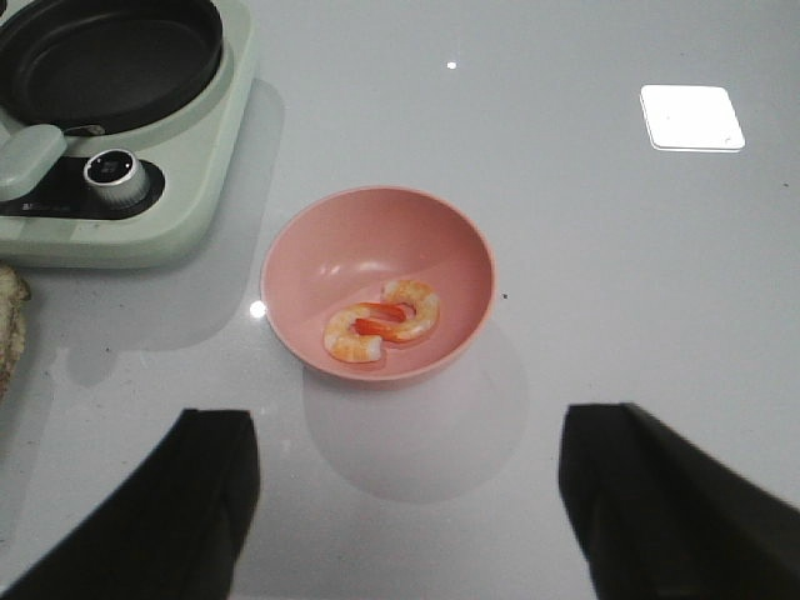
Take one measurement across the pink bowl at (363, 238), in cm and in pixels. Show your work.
Actual size ~ 13.3 cm
Edge pixels: (261, 283), (494, 283)
Size in pixels = 494 - 261 = 233 px
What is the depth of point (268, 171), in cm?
48.1
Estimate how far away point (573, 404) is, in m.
0.381
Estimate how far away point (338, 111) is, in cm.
51.9
